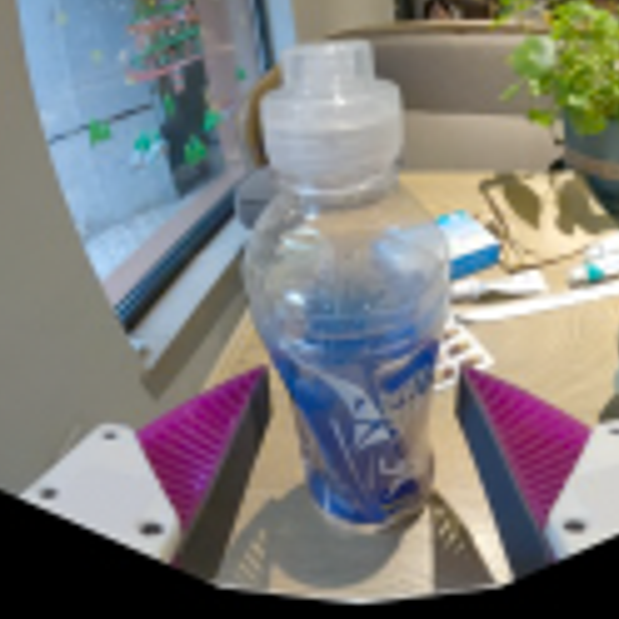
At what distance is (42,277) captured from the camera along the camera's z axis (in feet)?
2.053

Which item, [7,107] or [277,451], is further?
[7,107]

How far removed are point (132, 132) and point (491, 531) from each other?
3.747 feet

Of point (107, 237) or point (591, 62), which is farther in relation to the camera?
point (107, 237)

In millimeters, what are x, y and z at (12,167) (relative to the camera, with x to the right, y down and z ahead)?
(-465, -179, 525)

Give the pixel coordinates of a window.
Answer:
(152,27)

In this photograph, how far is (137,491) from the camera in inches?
3.39

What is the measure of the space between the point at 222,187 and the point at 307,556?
1380 millimetres

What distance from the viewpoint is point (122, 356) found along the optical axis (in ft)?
2.746

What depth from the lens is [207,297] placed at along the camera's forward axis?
115.6cm

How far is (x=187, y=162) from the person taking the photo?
4.131 feet

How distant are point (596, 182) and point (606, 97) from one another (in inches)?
4.47

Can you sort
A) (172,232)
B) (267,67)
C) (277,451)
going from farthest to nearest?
(267,67) → (172,232) → (277,451)

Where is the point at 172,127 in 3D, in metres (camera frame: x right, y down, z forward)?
(-0.419, -0.511, 1.161)

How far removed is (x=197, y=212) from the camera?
1.338 m

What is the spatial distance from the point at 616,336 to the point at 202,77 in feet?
4.450

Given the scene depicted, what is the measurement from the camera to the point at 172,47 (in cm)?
106.3

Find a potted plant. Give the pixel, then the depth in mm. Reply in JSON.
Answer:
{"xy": [606, 67], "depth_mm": 309}

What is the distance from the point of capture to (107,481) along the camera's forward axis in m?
0.087
